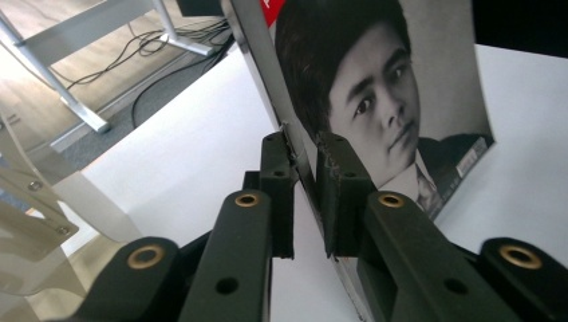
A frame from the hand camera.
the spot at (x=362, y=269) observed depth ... 0.082 m.
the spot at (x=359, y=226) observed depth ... 0.088 m.
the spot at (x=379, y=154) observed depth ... 0.191 m.
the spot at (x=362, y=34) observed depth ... 0.165 m.
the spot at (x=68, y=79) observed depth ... 1.938 m.
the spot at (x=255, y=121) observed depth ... 0.393 m.
